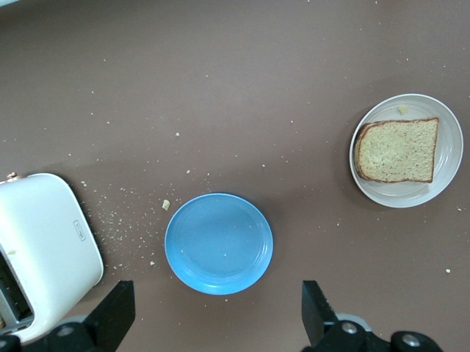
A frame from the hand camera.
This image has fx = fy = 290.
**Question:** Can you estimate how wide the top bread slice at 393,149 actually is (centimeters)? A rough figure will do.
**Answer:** 14

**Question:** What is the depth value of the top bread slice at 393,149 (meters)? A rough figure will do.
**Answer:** 0.49

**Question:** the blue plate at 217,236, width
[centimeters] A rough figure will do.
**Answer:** 20

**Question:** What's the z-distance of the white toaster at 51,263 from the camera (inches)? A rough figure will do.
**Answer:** 16

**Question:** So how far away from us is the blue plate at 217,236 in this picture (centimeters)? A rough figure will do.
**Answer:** 53

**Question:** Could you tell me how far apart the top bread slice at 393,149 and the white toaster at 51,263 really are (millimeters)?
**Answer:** 573

